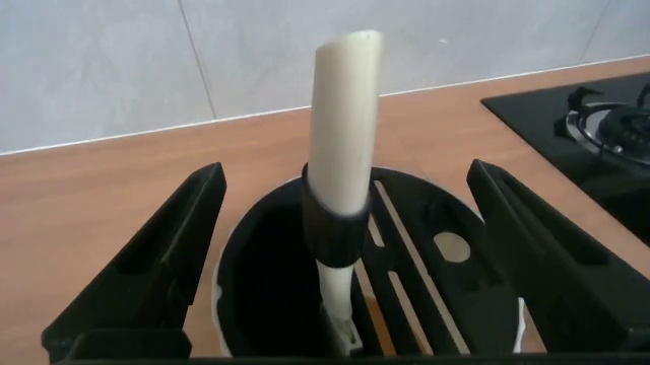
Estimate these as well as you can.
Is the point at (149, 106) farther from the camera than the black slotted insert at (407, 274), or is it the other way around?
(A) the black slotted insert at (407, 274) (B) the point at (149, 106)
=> (B)
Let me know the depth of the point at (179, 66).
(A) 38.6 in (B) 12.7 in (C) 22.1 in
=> (C)
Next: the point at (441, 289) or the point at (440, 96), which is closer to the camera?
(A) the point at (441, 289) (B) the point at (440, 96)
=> (A)
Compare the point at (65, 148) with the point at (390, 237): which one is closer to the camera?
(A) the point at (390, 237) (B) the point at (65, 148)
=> (A)
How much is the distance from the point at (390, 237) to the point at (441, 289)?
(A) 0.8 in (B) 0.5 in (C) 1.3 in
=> (C)
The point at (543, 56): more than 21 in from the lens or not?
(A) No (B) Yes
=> (B)
